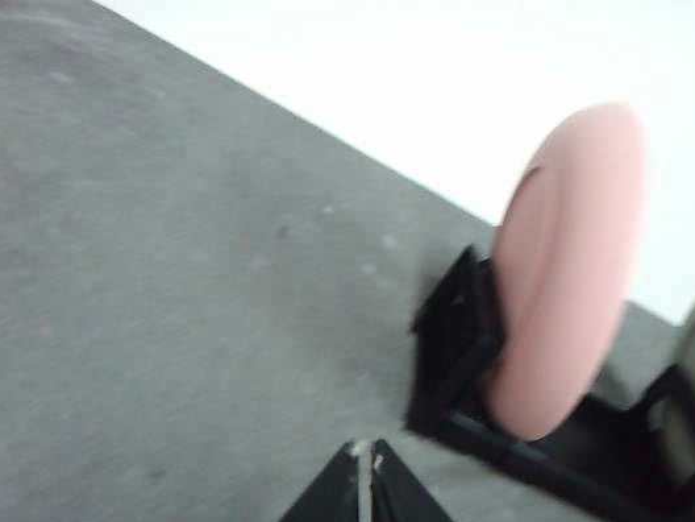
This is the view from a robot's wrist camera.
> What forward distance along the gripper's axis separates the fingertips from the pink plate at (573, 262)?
6.6 inches.
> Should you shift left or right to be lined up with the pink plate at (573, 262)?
Right.
